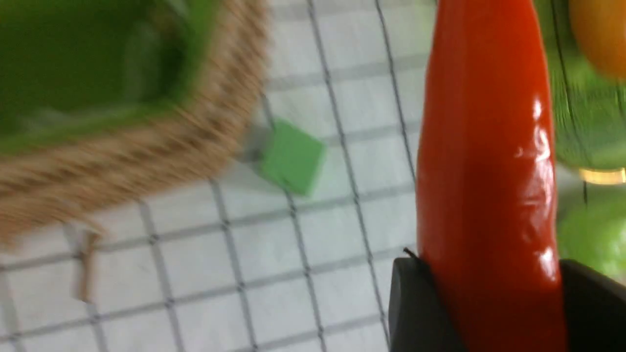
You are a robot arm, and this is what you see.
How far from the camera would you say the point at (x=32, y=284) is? Approx. 28.1cm
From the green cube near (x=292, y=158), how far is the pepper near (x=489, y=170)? Approx. 19.9cm
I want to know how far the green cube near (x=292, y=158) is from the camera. Approx. 27.4cm
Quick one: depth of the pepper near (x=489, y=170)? Approx. 8.1cm
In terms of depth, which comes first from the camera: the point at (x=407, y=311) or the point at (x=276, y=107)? The point at (x=407, y=311)
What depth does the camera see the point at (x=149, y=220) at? Approx. 29.3cm
